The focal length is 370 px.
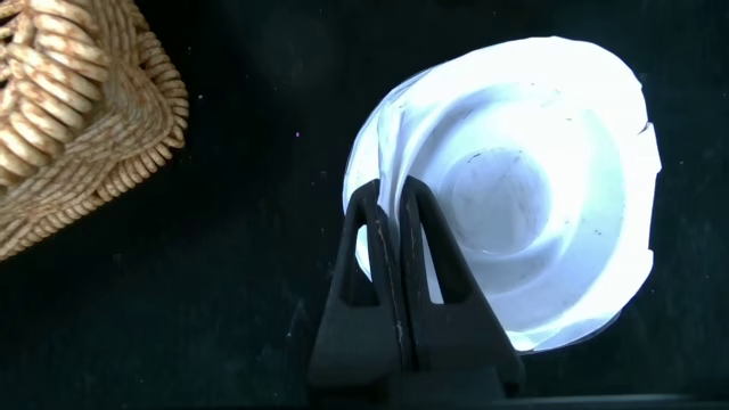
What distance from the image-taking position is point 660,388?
0.160 meters

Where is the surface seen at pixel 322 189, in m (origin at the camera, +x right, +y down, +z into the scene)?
(-0.012, -0.005, 0.126)

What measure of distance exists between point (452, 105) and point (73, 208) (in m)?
0.119

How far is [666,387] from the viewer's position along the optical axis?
16.1cm

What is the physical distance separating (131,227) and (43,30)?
71 mm

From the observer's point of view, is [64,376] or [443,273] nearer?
[443,273]

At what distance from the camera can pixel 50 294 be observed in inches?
4.59

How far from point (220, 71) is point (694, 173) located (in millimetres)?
190

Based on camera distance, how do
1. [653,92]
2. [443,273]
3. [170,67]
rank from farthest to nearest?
[653,92] → [170,67] → [443,273]

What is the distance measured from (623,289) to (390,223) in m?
0.082

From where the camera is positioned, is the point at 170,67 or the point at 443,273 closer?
the point at 443,273

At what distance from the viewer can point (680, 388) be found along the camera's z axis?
162 mm

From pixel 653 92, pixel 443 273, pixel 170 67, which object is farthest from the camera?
pixel 653 92

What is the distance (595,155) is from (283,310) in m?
0.117

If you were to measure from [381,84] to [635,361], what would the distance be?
0.158m

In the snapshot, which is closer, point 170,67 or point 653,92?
point 170,67

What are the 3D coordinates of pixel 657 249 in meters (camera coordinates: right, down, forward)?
(0.126, 0.019, 0.153)

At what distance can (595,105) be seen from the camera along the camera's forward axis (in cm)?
11.5

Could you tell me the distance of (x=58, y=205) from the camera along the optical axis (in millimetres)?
104

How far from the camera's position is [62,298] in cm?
11.7

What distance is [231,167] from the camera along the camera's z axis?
0.397 feet

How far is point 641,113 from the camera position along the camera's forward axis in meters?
0.115

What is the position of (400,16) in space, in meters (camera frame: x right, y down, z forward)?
(0.015, -0.064, 0.125)
